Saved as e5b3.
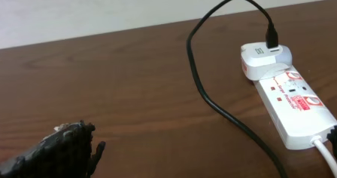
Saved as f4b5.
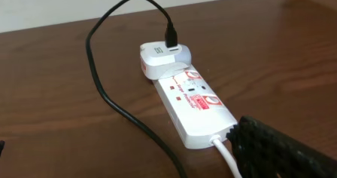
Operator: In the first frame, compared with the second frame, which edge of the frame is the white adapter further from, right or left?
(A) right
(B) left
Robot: B
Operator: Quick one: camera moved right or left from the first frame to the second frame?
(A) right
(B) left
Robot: A
